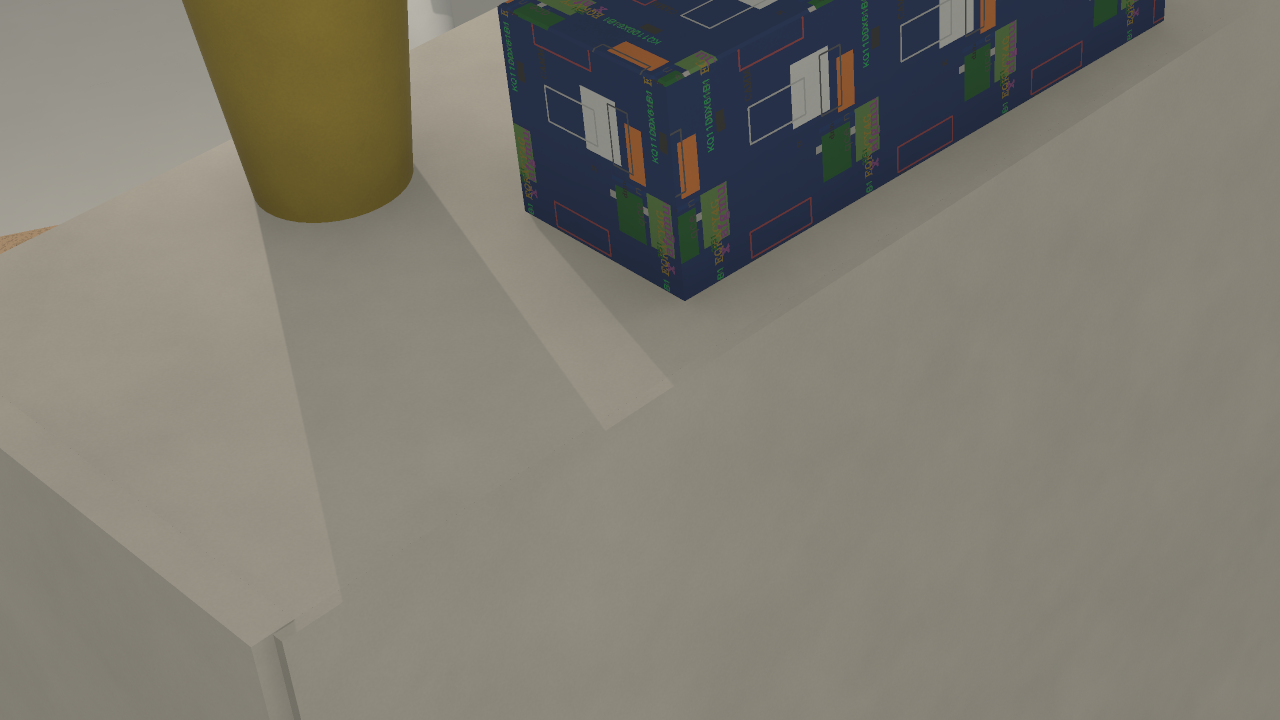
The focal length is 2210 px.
Q1. In three-dimensional space, how far apart are the spot at 410,29 and the spot at 304,359?
A1. Straight line: 47 inches.

Q2. Depth of the spot at 410,29 from the viewer?
A2. 69 inches, roughly.

Q3. Is the spot at 594,656 out past 53 inches from the camera?
A3. No

Q4. What's the distance from my viewpoint to the spot at 414,2?
A4. About 68 inches from the camera.

Q5. If I'm looking through this camera, how far away is the spot at 823,471?
A5. Roughly 25 inches.

